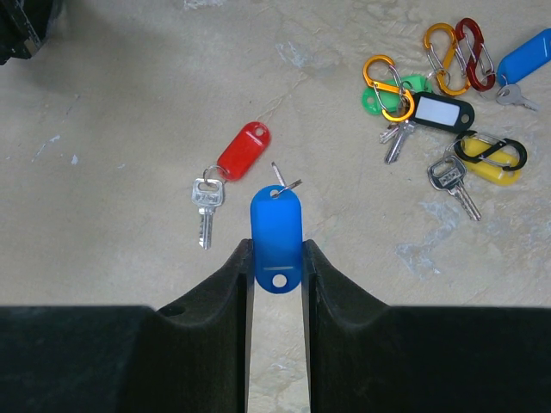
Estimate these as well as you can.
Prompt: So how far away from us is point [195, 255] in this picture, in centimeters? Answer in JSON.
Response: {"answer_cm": 26}

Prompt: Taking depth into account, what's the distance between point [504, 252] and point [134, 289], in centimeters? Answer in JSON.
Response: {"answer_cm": 28}

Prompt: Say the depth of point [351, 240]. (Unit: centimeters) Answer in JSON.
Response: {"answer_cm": 25}

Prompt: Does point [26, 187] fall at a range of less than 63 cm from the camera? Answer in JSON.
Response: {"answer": true}

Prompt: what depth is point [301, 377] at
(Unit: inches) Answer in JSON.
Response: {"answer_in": 10}

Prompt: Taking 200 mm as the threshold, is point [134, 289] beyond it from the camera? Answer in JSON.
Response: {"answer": true}

